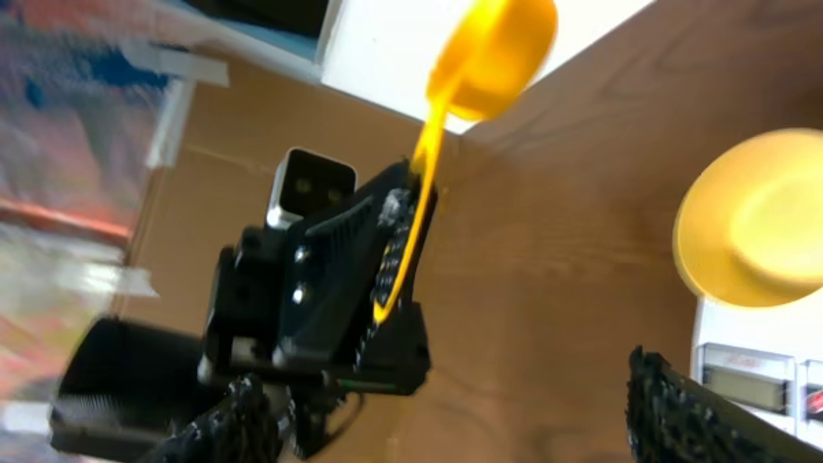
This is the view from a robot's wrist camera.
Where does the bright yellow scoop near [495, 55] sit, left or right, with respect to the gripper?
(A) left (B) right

B

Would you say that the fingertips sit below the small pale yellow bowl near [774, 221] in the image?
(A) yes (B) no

A

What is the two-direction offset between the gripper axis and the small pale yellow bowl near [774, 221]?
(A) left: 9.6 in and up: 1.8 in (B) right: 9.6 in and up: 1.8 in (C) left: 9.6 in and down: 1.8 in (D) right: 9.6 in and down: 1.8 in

D

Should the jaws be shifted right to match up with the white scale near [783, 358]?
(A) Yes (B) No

A

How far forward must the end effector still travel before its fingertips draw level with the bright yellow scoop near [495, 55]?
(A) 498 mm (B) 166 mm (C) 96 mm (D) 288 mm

C

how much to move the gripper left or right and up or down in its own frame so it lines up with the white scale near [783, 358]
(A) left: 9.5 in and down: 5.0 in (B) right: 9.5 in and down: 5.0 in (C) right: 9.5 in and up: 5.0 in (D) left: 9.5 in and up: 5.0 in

B

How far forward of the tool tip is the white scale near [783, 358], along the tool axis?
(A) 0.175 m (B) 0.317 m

A

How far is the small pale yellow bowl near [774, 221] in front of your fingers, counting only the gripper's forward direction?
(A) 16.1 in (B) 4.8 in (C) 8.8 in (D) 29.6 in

C

